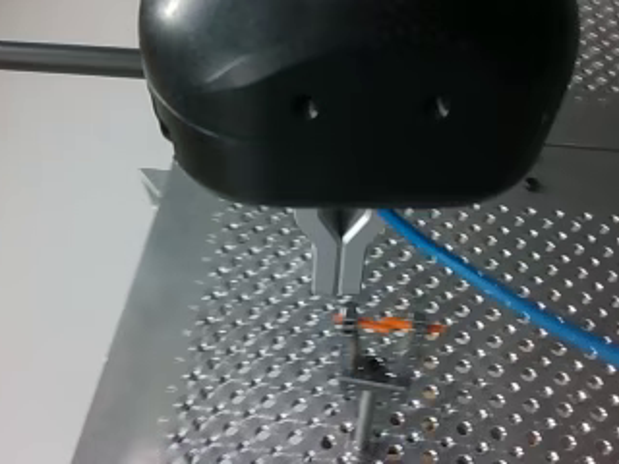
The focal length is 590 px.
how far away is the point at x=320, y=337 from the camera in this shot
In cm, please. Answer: about 39.3 centimeters
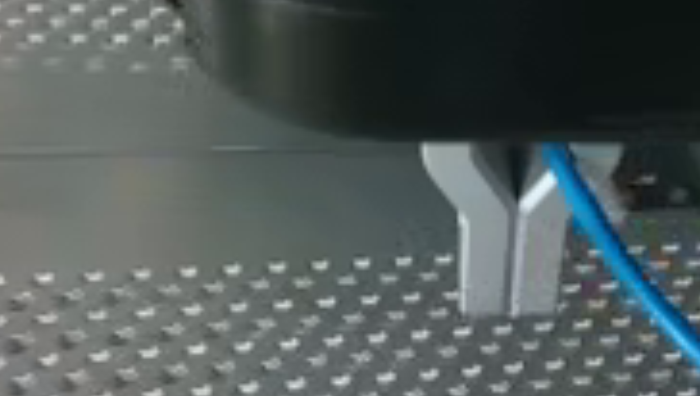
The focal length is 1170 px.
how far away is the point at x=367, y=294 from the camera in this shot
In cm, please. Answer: about 53.4 centimeters
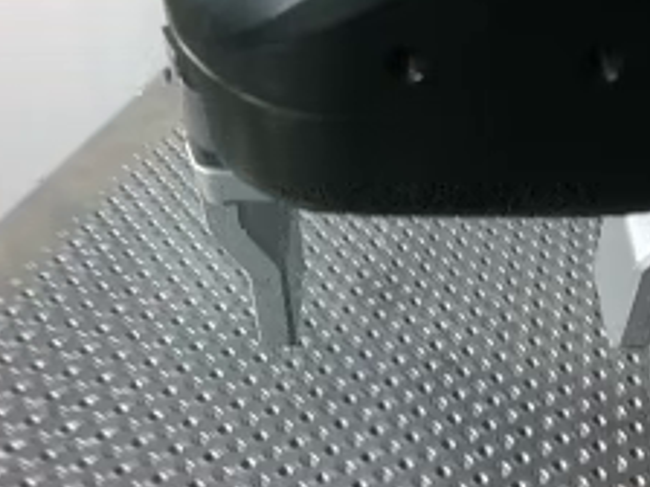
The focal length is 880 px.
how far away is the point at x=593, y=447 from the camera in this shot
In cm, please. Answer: about 47.1 centimeters
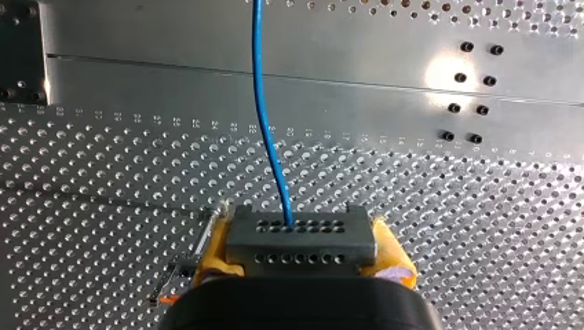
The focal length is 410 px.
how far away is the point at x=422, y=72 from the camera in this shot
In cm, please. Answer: about 42.1 centimeters
